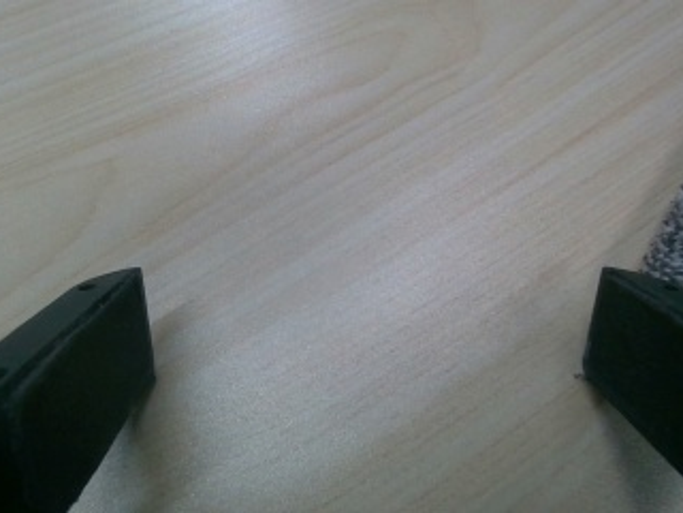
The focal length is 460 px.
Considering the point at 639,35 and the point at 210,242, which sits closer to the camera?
the point at 210,242

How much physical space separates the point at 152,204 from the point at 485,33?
0.116 m

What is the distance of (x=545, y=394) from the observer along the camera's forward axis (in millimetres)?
99

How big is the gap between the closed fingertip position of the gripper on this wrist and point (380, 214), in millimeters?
19

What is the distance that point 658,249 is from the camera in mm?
117

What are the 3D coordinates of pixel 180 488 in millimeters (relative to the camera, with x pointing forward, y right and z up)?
(90, -32, -46)

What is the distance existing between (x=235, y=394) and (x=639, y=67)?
151 mm

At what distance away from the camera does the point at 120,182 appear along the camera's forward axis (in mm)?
119

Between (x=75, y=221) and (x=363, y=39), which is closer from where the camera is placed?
(x=75, y=221)

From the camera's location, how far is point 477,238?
0.381ft

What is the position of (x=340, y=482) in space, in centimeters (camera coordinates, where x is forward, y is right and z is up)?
(9.1, 0.0, -4.4)

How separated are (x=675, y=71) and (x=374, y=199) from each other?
105mm

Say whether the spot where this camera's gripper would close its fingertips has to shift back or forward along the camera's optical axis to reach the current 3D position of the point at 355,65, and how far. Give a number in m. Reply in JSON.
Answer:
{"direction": "forward", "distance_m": 0.028}

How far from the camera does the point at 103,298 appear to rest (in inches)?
2.93

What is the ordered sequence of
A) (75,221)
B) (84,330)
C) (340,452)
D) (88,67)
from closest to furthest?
(84,330) < (340,452) < (75,221) < (88,67)

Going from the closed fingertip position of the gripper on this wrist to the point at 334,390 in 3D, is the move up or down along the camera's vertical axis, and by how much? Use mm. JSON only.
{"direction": "down", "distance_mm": 21}

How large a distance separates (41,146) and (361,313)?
0.099 meters

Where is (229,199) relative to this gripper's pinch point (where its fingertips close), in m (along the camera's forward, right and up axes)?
(0.005, -0.033, 0.022)

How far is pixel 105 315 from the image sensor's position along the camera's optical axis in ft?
0.239

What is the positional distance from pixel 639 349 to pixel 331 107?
96 millimetres

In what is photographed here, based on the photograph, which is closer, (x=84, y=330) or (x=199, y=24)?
(x=84, y=330)

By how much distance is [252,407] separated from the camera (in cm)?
9.7

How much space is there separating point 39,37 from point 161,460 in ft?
0.447

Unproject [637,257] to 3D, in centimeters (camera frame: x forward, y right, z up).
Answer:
(11.5, 7.2, 0.0)

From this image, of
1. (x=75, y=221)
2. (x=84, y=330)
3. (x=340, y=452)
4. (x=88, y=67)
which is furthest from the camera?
(x=88, y=67)

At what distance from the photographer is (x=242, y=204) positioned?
11.8 cm

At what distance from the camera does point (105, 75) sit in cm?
13.6
